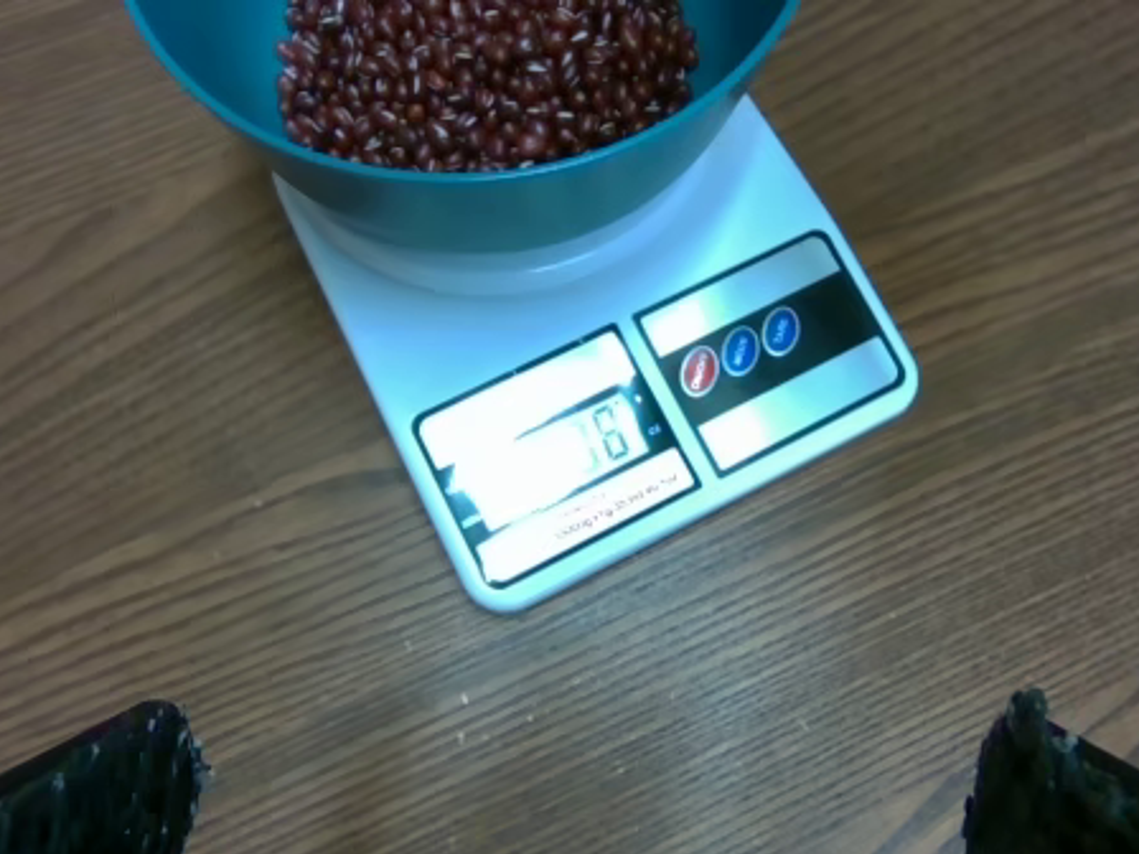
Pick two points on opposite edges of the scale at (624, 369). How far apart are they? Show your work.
Actual span ≈ 15.1 cm
Edges: (377, 406), (809, 190)
Span in pixels = √((809 − 377)² + (406 − 190)²) = 483 px
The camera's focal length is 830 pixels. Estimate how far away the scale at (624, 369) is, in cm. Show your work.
Distance from the camera = focal length × actual span / span in pixels = 830 × 15.1 / 483 = 25.9 cm
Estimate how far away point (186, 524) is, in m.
0.253
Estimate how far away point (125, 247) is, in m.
0.280
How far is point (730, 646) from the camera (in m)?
0.244
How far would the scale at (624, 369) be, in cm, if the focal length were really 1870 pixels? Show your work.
Distance from the camera = focal length × actual span / span in pixels = 1870 × 15.1 / 483 = 58.5 cm
